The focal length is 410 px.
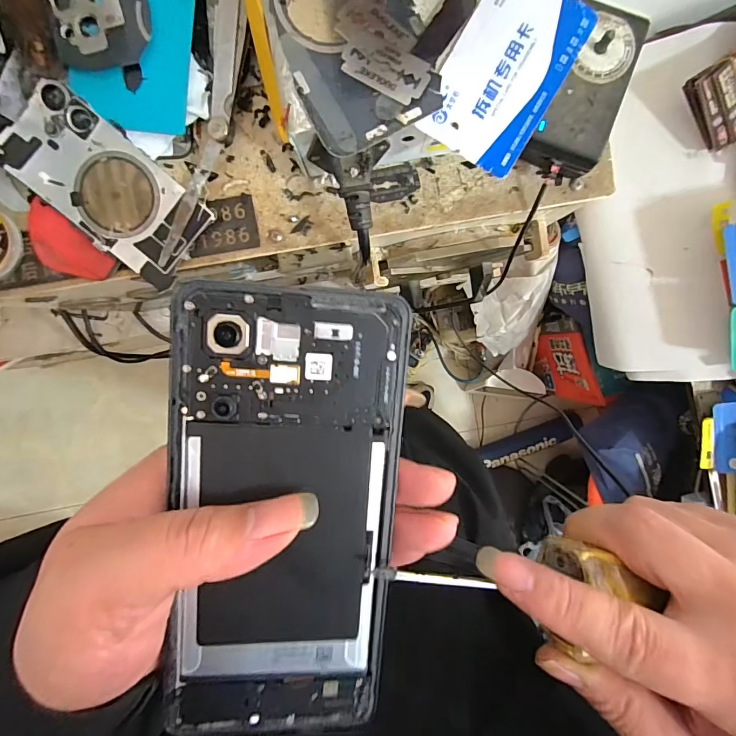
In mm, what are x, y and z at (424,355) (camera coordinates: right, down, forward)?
(177, -44, 1278)

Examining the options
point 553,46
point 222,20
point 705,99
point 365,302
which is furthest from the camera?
point 705,99

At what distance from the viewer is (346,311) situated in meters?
0.134

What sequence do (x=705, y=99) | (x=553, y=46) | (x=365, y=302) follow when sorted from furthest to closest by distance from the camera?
(x=705, y=99) → (x=553, y=46) → (x=365, y=302)

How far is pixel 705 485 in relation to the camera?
75.3 centimetres

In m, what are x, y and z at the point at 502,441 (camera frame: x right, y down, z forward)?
(0.438, 0.235, 1.334)

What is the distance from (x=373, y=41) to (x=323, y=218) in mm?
109

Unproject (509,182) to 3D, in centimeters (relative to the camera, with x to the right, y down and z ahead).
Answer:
(9.6, -12.7, 26.9)

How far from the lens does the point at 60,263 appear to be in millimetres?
276

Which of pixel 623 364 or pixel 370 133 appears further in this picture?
pixel 623 364

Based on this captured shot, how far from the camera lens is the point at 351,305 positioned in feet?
0.440

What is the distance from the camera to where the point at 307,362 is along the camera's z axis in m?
0.136

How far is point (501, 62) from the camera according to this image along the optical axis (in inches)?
7.34

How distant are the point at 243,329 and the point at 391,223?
17.6 centimetres

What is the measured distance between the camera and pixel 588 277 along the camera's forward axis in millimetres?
801

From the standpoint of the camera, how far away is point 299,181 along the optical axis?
27.5cm

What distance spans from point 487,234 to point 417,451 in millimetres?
203

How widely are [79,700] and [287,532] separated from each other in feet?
0.235

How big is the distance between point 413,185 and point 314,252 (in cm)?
8.3

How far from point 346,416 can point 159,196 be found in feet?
0.729

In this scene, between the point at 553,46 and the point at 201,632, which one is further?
the point at 553,46

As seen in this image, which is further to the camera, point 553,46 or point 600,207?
point 600,207

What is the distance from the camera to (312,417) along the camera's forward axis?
5.52 inches
